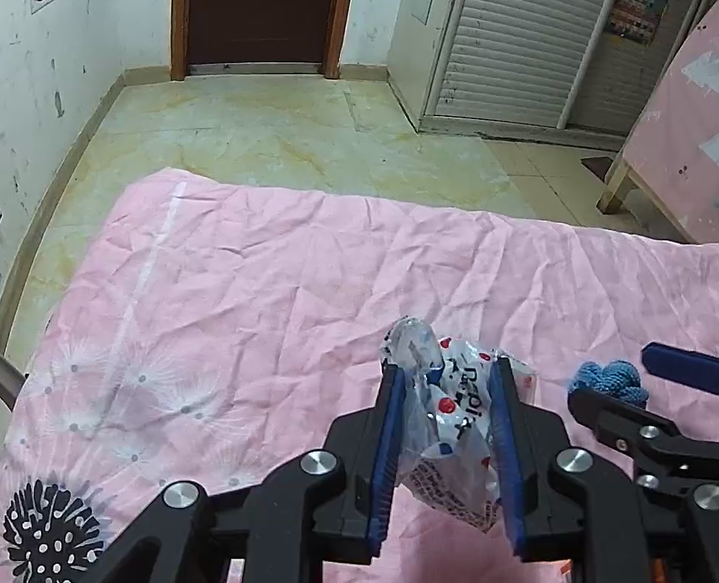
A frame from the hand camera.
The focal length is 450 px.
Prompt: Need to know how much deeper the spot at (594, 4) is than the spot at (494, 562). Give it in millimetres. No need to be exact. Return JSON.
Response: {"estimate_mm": 1342}

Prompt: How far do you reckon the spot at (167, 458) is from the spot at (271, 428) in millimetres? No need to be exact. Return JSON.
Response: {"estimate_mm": 46}

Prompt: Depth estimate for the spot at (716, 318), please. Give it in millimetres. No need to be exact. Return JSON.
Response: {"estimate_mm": 248}

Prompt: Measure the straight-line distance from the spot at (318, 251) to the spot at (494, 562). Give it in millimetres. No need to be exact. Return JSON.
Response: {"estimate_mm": 175}

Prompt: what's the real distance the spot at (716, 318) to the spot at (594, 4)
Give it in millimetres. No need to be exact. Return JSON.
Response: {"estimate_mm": 1929}

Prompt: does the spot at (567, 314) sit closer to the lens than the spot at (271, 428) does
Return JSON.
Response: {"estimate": false}

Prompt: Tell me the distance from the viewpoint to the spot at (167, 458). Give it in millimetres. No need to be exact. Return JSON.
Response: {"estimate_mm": 159}

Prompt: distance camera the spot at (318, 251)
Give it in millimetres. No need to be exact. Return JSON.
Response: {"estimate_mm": 245}

